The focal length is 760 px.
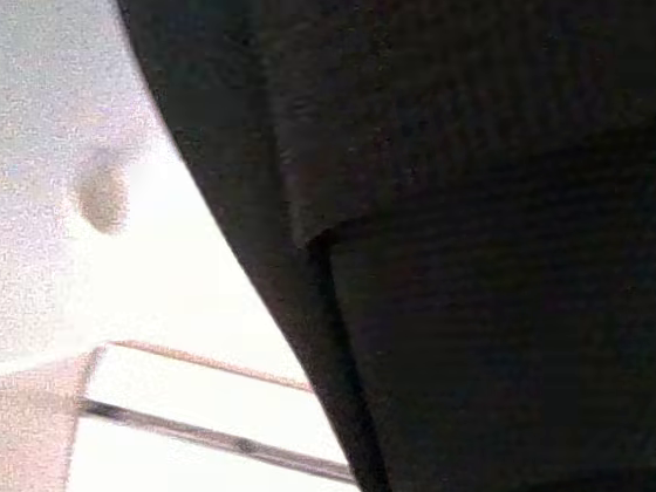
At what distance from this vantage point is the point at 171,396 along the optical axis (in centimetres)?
25.8

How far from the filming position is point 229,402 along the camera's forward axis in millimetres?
254

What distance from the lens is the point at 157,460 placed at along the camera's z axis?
10.18 inches

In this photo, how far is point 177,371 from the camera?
0.257 meters

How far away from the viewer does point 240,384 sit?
25.3 centimetres

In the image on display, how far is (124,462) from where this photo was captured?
260 mm
